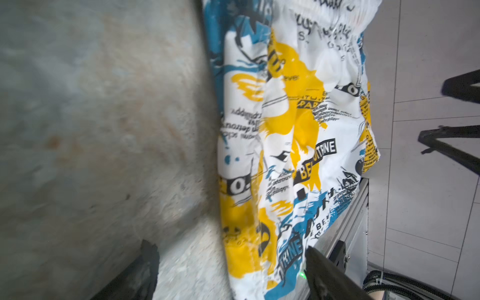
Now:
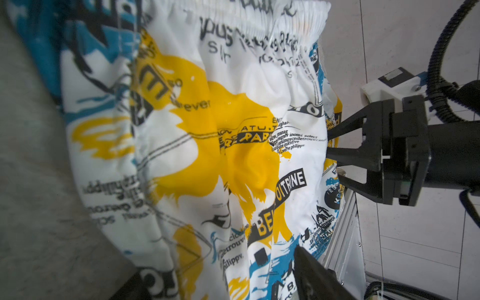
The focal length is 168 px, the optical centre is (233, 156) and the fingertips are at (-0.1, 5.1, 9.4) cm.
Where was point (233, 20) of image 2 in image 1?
[313, 15]
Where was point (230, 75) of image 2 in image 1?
[308, 56]
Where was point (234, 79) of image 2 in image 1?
[310, 59]
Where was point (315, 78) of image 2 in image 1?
[359, 62]
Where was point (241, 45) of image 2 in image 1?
[318, 34]
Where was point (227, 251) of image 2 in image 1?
[278, 182]
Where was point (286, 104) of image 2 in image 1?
[335, 82]
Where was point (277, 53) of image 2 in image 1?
[335, 40]
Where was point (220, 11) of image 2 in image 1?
[307, 9]
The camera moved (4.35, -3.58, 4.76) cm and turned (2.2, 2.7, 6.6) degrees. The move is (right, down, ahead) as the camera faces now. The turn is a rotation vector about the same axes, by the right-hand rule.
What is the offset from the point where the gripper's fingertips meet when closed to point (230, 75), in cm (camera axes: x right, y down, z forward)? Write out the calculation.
In image 1: (308, 56)
Lens distortion: small
With the camera's turn undone = (308, 56) rotated by (-2.2, -2.7, -6.6) degrees = (286, 59)
Parallax in x = 286 - 230 = 56 px
Pixels from centre = 286 - 233 = 53 px
Depth = (focal length * move right - pixels from centre * move ahead) / parallax = (168 * 4.35 - 53 * 4.76) / 56 = (730.8 - 252.28) / 56 = 478.52 / 56 = 8.5 cm
Right of the camera ≈ -0.2 cm
Down from the camera ≈ -3.9 cm
From the fingertips = (right, down, depth) - fingertips = (-0.2, -3.9, 8.5) - (-0.1, 5.1, 9.4) = (-0.1, -9.0, -0.9) cm
Between the fingers? no
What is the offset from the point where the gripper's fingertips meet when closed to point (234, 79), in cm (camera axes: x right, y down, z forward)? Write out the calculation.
In image 1: (310, 59)
Lens distortion: small
With the camera's turn undone = (310, 59) rotated by (-2.2, -2.7, -6.6) degrees = (288, 62)
Parallax in x = 288 - 234 = 54 px
Pixels from centre = 288 - 233 = 55 px
Depth = (focal length * move right - pixels from centre * move ahead) / parallax = (168 * 4.35 - 55 * 4.76) / 54 = (730.8 - 261.8) / 54 = 469 / 54 = 8.7 cm
Right of the camera ≈ 0.0 cm
Down from the camera ≈ -3.8 cm
From the fingertips = (right, down, depth) - fingertips = (0.0, -3.8, 8.7) - (-0.1, 5.1, 9.4) = (0.1, -8.9, -0.7) cm
Between the fingers? no
